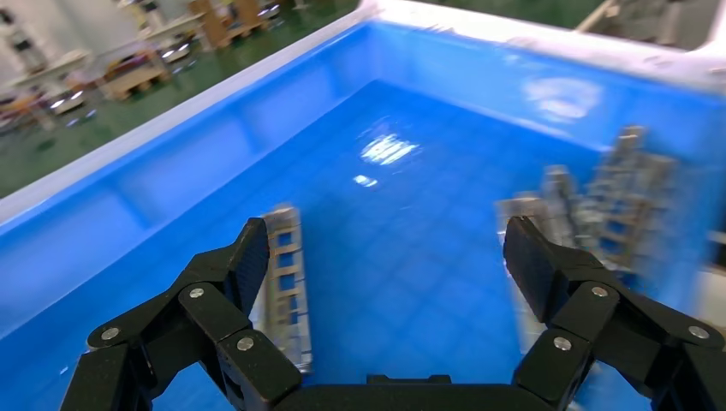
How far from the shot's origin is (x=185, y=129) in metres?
0.361

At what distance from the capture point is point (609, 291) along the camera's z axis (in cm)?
10.4

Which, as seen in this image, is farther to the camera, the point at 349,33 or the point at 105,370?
the point at 349,33

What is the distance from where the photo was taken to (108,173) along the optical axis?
32.6 centimetres

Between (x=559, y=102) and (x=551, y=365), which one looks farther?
(x=559, y=102)

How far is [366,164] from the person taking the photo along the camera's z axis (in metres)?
0.415

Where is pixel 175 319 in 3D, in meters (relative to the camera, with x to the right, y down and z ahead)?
(-0.053, 0.031, 0.104)

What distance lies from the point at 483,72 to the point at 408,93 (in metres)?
0.109

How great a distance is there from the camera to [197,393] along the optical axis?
0.265m

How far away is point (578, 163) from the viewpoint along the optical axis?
0.366 metres

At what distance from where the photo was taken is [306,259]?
337mm

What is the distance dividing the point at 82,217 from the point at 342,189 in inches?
9.30

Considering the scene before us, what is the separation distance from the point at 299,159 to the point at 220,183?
0.302ft

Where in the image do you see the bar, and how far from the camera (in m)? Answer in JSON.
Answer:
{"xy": [287, 282], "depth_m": 0.312}

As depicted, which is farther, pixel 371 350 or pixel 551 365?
pixel 371 350

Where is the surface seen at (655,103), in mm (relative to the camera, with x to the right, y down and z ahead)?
(251, -92, 318)

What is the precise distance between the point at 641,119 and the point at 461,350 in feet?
0.866

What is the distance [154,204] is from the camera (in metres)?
0.371
